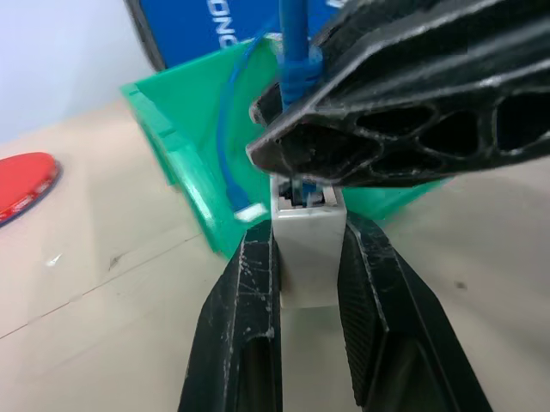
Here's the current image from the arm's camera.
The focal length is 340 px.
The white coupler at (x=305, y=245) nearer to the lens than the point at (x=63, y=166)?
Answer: yes
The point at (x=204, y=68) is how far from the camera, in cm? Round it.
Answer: 23 centimeters
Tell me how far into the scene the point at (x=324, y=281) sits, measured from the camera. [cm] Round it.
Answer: 9 centimeters
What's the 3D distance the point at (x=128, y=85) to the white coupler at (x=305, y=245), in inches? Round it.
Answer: 7 inches
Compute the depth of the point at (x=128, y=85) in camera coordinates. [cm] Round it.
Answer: 21 centimeters
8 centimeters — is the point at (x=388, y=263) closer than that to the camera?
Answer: yes
